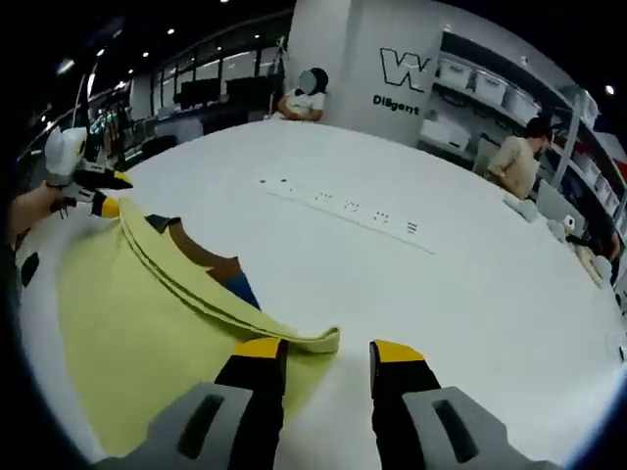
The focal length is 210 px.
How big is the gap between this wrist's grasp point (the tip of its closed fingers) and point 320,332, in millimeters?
19

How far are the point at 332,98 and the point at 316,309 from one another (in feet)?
8.372

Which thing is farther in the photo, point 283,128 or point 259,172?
point 283,128

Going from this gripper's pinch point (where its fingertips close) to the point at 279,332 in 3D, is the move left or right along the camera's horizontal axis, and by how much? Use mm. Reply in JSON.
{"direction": "left", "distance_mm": 42}

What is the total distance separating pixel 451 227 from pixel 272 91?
243.2cm

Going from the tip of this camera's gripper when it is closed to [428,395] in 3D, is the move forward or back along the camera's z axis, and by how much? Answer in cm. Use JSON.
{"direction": "back", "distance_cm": 7.5}

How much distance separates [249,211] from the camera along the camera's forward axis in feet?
0.788

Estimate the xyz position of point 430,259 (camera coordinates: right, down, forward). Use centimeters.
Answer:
(11.8, 1.6, 20.9)

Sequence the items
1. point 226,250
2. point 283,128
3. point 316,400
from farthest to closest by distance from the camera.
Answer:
point 283,128
point 226,250
point 316,400

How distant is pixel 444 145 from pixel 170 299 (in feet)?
6.201

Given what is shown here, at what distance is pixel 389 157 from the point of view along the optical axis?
494 millimetres

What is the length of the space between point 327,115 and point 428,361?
2597 millimetres

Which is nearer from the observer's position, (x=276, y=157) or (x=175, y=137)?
(x=276, y=157)

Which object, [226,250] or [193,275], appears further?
[226,250]

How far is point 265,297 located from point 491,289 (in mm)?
244

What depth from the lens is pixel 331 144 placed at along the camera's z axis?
51.2 centimetres

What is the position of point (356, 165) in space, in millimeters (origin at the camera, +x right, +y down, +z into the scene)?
(64, -162, 398)

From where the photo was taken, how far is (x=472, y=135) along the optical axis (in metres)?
1.590

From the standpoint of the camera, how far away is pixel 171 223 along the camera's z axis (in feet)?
0.659

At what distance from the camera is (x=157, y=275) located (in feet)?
0.476

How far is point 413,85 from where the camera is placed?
5.157 ft

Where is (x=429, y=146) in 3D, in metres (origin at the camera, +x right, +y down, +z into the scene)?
(1.008, -0.952, 1.644)

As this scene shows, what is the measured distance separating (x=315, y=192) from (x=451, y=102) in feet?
7.590

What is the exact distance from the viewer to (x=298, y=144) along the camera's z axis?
0.483m

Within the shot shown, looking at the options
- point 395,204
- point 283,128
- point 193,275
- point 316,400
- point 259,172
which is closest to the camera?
point 316,400

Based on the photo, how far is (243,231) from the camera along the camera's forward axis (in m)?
0.210

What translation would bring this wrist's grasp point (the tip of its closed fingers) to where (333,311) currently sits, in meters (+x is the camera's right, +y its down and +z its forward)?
(-0.004, -0.005, 0.025)
